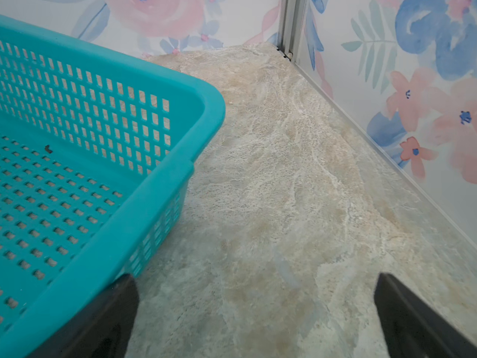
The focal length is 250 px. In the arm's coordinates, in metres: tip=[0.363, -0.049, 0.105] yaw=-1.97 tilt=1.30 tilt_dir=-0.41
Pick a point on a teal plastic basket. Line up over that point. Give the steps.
Teal plastic basket: at (74, 83)
Where the gripper would land: (252, 347)
Offset right in the picture ≈ -0.161 m
Offset up in the picture ≈ 0.152 m
Picture right, in the arm's axes = (cos(yaw), sin(yaw)) = (cos(-1.97), sin(-1.97)) = (-0.389, -0.921)
Picture up, in the arm's axes = (-sin(yaw), cos(yaw)) = (0.921, -0.389)
Move = offset right · picture right + offset up · picture up = -0.161 · (-0.389, -0.921) + 0.152 · (0.921, -0.389) = (0.203, 0.089) m
Target = tip + move = (0.363, -0.049) + (0.203, 0.089) = (0.566, 0.040) m
Distance to move = √(0.203² + 0.089²) = 0.222 m
Lined up before moving (within 0.02 m)? 0.222 ≥ 0.02, so no
